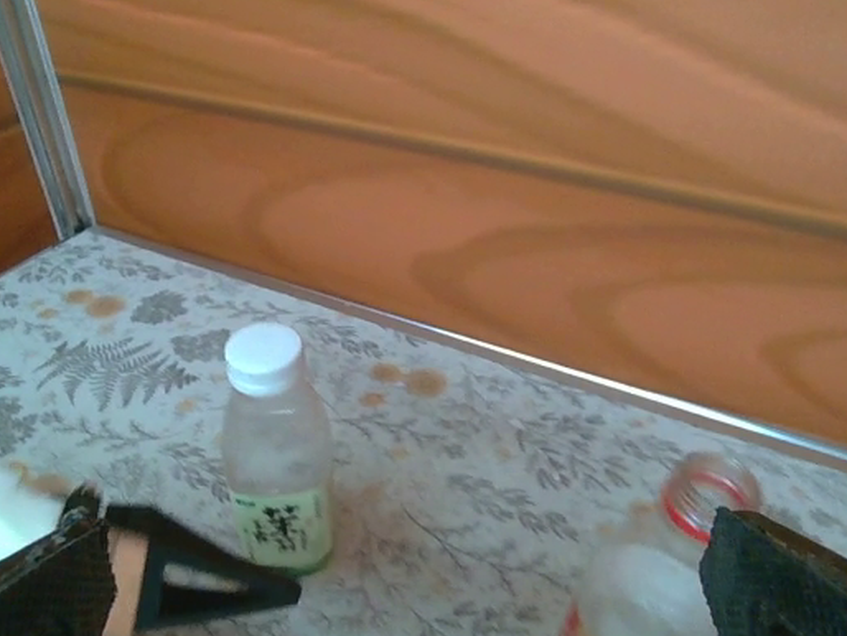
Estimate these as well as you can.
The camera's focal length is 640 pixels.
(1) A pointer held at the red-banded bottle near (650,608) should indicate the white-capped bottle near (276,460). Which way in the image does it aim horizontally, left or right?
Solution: Left
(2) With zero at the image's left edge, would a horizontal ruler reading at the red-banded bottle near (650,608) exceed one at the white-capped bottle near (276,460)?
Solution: Yes
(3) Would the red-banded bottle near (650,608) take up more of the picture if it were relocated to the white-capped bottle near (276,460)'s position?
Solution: No
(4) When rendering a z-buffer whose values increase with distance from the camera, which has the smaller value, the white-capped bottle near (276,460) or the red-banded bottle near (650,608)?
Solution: The red-banded bottle
